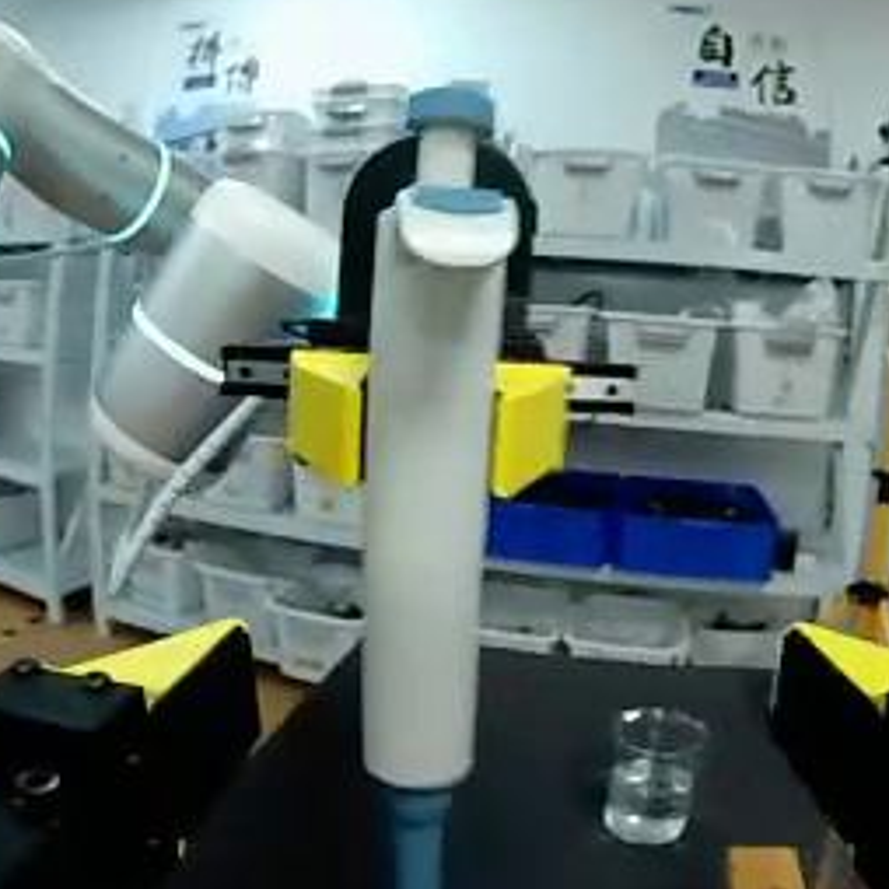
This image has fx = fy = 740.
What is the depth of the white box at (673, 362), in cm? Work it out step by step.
True span ≈ 24.1 cm
Edge pixels: (611, 359), (709, 365)
Span in pixels = √((709 - 611)² + (365 - 359)²) = 98 px
Depth = focal length · true span / span in pixels = 740 · 24.1 / 98 = 182.0 cm
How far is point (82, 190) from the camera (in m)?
0.54
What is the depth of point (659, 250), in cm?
182.8
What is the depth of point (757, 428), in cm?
177.0
